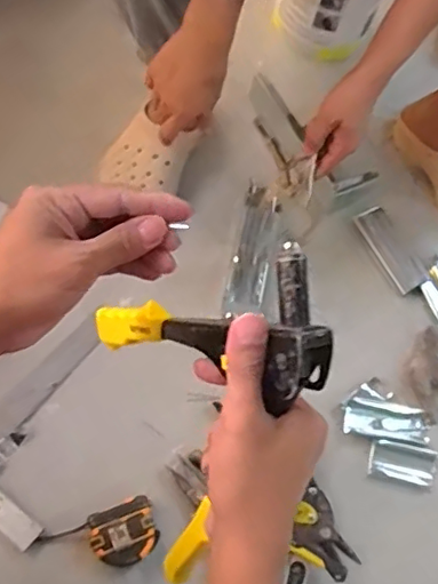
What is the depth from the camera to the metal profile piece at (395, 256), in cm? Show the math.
Edge pixels: (362, 212), (417, 288)
Physical span across the view ~ 14.1 cm
Span in the image = sqrt((417 - 362)**2 + (288 - 212)**2) = 94 px
Focal length ~ 640 px
Distance from the camera = focal length * physical span / span in the image = 640 * 14.1 / 94 = 96.0 cm
